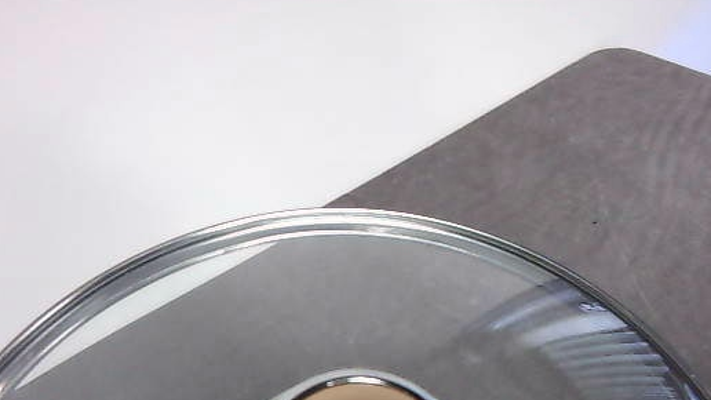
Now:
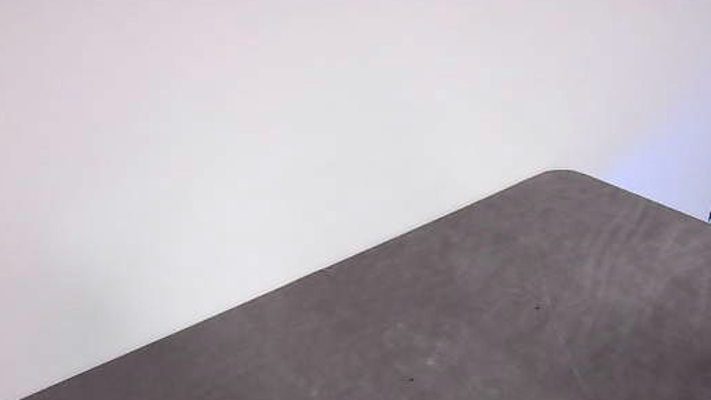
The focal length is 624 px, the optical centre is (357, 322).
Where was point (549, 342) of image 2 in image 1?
[609, 264]
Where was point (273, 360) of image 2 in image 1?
[304, 307]
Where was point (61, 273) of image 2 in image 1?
[64, 235]
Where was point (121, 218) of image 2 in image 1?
[120, 166]
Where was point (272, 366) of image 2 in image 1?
[303, 313]
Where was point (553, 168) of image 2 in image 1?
[602, 48]
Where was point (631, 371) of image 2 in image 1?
[707, 292]
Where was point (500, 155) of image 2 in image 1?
[542, 38]
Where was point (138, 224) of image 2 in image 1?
[139, 170]
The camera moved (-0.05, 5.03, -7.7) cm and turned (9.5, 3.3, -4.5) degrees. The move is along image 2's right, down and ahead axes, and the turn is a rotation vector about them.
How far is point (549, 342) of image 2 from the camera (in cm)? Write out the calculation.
Match in image 1: (609, 264)
Lens distortion: small
Without the rotation = (609, 264) rotated by (-9.5, -3.3, 4.5) degrees = (568, 386)
Disparity in y = 386 - 342 = 44 px
Pixels from centre = 386 - 322 = 64 px
Depth = (focal length * move down - pixels from centre * move ahead) / disparity = (624 * 5.03 - 64 * (-7.7)) / 44 = (3138.72 - (-492.8)) / 44 = 3631.52 / 44 = 82.5 cm
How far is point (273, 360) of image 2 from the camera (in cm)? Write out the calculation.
Match in image 1: (304, 307)
Lens distortion: small
Without the rotation = (304, 307) rotated by (-9.5, -3.3, 4.5) degrees = (264, 406)
Disparity in y = 406 - 360 = 46 px
Pixels from centre = 406 - 322 = 84 px
Depth = (focal length * move down - pixels from centre * move ahead) / disparity = (624 * 5.03 - 84 * (-7.7)) / 46 = (3138.72 - (-646.8)) / 46 = 3785.52 / 46 = 82.3 cm
